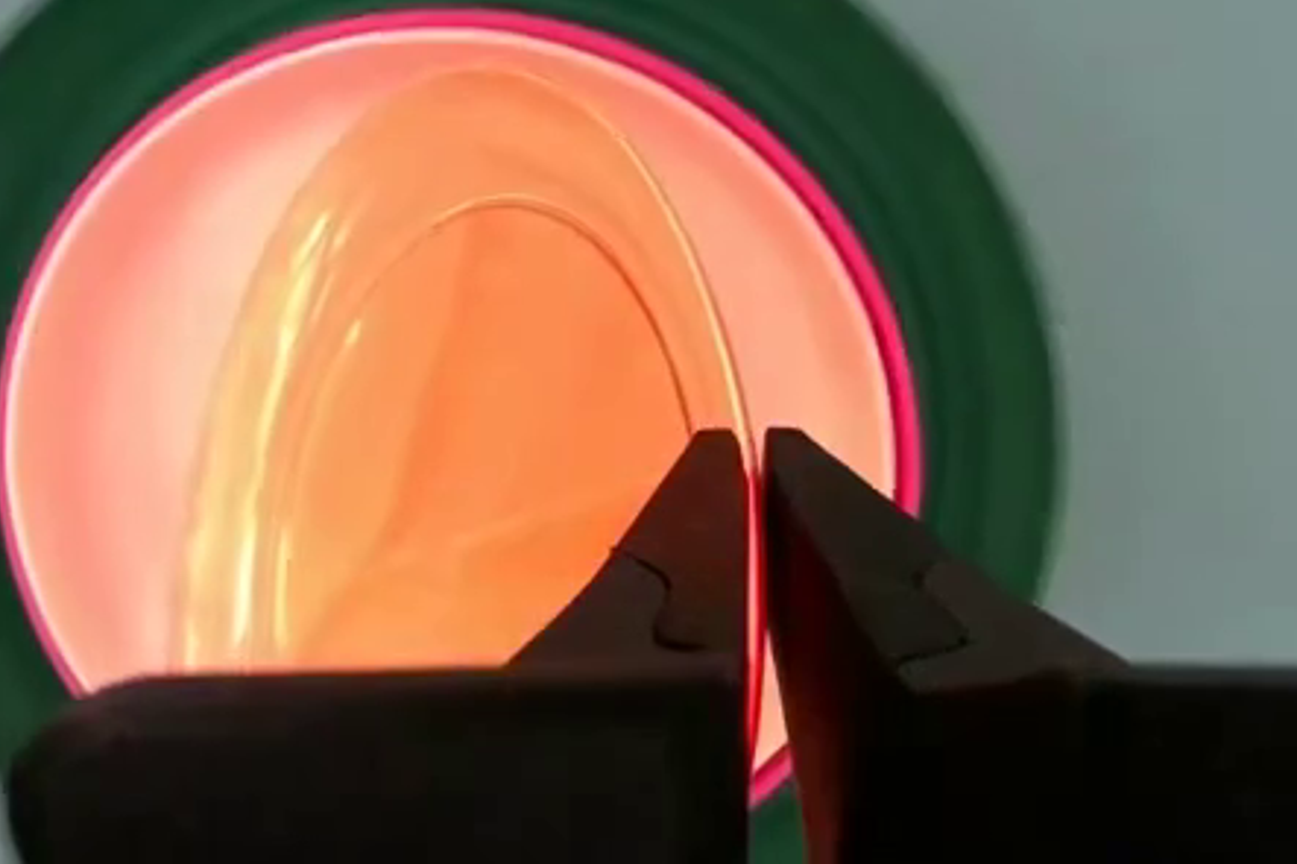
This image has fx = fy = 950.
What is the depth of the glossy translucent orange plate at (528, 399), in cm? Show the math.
True size ~ 18.2 cm
Edges: (6, 516), (785, 187)
Apparent size = sqrt((785 - 6)**2 + (516 - 187)**2) = 846 px
Distance from the camera = focal length * true size / apparent size = 950 * 18.2 / 846 = 20.4 cm
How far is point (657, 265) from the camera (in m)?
0.198
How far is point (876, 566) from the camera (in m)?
0.073
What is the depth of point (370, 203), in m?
0.195
